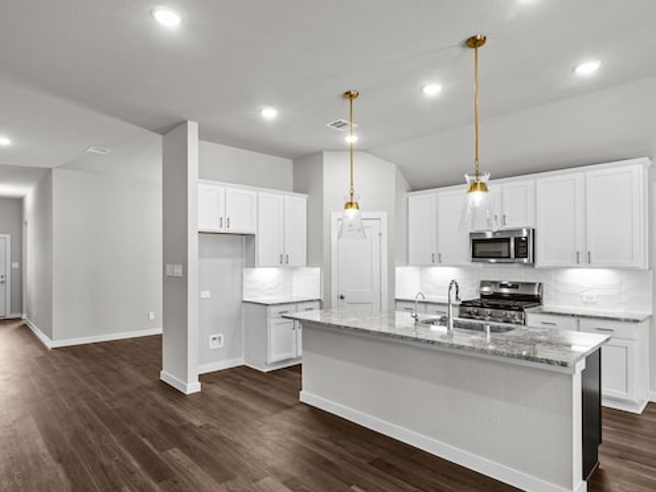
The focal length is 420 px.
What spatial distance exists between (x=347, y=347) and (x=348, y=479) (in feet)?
3.88

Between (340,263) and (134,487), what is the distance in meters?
3.60

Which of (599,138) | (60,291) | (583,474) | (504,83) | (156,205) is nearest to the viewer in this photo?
(583,474)

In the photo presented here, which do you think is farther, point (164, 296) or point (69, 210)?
point (69, 210)

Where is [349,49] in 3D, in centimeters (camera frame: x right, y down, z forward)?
(15, -139, 300)

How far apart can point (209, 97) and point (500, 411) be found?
3.48 m

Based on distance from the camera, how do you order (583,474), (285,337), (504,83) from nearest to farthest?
(583,474)
(504,83)
(285,337)

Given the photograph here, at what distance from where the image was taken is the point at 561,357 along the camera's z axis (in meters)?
2.41

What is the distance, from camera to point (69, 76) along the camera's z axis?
3.37m

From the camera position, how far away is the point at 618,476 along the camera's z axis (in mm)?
2860

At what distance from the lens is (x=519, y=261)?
4.95 m

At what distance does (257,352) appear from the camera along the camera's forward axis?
213 inches

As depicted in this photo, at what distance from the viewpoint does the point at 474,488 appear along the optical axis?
8.79ft

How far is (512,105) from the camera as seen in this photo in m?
4.10

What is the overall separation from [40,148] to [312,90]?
414 centimetres

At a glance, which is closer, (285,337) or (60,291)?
(285,337)

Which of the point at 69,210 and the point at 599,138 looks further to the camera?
the point at 69,210

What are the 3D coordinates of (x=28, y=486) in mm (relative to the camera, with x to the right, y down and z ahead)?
(-1940, 1554, 2667)

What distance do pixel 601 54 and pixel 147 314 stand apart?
7.63m

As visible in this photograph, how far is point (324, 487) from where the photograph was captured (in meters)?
2.68

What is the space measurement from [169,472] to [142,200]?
6018mm

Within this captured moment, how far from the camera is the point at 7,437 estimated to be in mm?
3372

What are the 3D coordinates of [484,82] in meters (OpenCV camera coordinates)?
(1.31, -1.37, 3.59)
